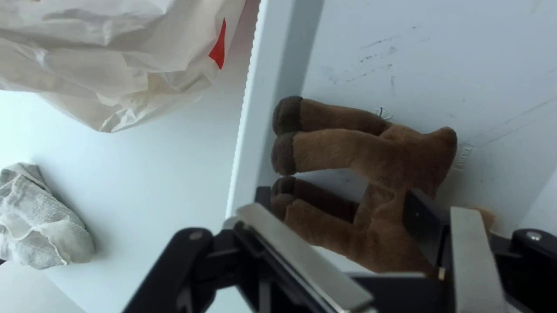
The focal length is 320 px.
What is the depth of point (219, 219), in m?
0.515
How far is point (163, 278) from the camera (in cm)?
8.6
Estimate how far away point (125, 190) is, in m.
0.542
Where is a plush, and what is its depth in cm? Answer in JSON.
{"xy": [331, 136], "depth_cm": 21.0}
